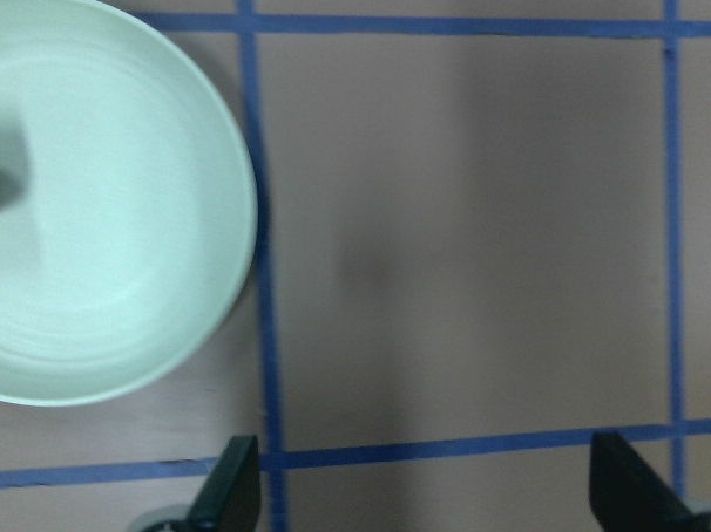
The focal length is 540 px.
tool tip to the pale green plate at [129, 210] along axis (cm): 13.9
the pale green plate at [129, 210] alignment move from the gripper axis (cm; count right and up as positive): [-14.6, +6.6]
